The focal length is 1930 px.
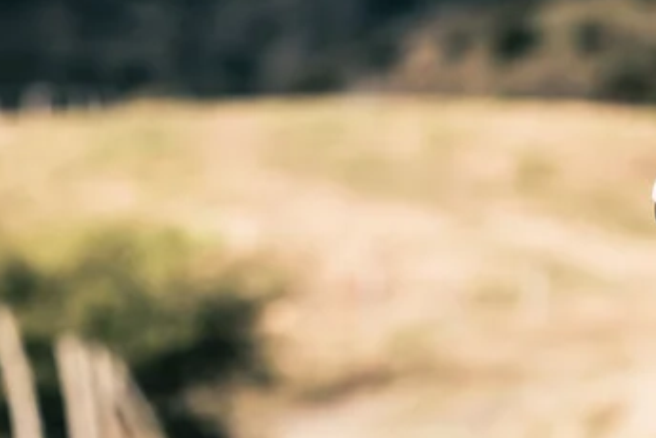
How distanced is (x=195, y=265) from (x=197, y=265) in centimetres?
53

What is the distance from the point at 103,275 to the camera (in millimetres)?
26568

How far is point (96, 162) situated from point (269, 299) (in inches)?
1227

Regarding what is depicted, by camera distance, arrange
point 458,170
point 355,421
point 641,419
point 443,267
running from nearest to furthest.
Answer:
point 641,419, point 355,421, point 443,267, point 458,170

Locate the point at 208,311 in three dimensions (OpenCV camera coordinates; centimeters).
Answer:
(-168, 131, 2734)

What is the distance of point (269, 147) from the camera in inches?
2326

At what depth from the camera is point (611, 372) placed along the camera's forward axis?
122ft

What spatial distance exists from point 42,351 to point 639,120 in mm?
39345

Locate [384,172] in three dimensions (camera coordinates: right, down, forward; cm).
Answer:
(167, -139, 5728)

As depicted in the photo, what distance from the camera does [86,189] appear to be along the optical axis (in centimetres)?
5650

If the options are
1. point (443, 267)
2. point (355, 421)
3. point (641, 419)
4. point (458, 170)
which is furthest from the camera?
point (458, 170)

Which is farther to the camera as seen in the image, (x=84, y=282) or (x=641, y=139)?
(x=641, y=139)

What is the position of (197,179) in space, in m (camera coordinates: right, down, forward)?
(-3.80, -1.14, 56.30)

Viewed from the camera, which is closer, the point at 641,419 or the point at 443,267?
the point at 641,419

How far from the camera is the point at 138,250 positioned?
28590mm

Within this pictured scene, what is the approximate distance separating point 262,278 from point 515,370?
591 cm

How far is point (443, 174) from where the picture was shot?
57944 millimetres

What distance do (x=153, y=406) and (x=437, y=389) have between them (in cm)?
1324

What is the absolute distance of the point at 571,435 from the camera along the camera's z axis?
1106 inches

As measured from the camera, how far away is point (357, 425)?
3724 cm

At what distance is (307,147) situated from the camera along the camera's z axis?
58945 mm

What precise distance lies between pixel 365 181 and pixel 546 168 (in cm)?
598

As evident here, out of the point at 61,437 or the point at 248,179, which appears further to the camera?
the point at 248,179
